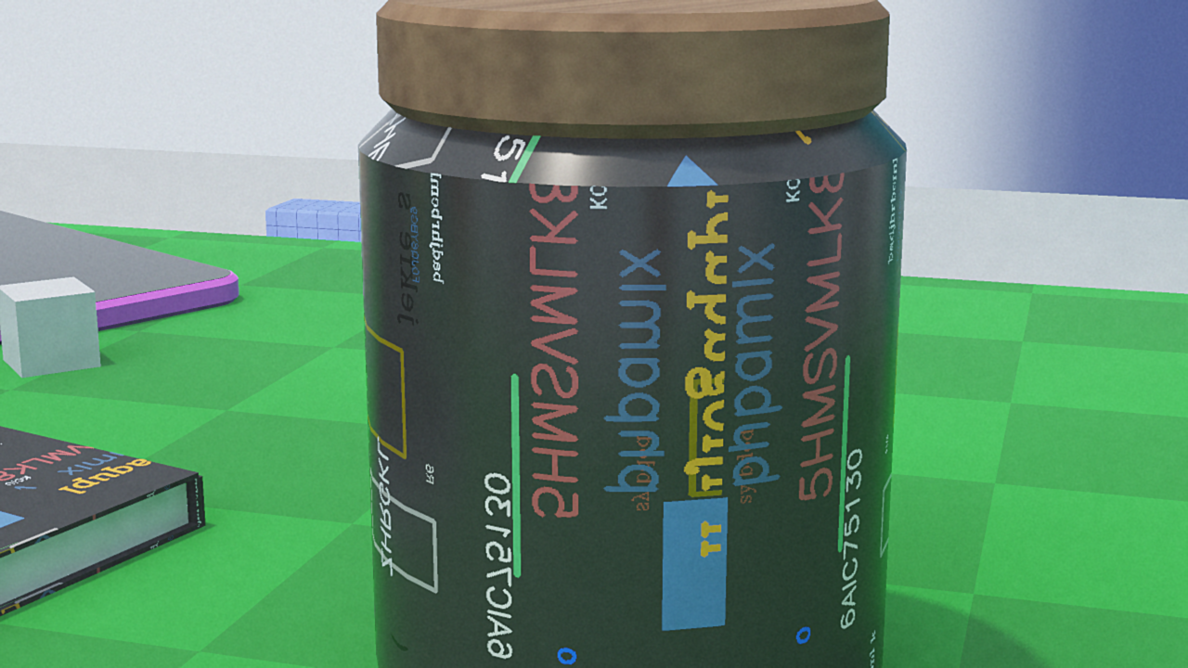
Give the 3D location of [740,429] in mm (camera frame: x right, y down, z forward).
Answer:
(18, 12, 211)

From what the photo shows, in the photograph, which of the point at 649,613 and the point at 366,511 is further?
the point at 366,511

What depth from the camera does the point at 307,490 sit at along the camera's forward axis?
340 mm

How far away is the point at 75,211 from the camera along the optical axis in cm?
442.9

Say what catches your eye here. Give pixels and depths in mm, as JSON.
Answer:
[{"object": "jar", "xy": [631, 332], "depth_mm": 206}]

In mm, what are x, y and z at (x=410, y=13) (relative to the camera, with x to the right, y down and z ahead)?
(-23, -41, 215)

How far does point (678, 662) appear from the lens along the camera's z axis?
0.22 meters

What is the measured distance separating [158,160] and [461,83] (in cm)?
525.2

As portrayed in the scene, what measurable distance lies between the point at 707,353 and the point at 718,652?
0.04 metres

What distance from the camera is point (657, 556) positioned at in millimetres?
213

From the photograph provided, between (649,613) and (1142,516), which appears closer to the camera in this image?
(649,613)

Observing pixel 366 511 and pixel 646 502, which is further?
pixel 366 511

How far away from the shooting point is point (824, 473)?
0.722ft

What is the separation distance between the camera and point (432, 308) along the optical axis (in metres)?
0.21

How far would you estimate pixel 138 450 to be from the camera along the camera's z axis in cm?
36.4

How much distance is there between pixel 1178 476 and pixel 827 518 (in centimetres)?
15.5

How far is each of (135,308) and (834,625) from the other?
0.959ft

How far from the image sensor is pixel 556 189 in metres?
0.20
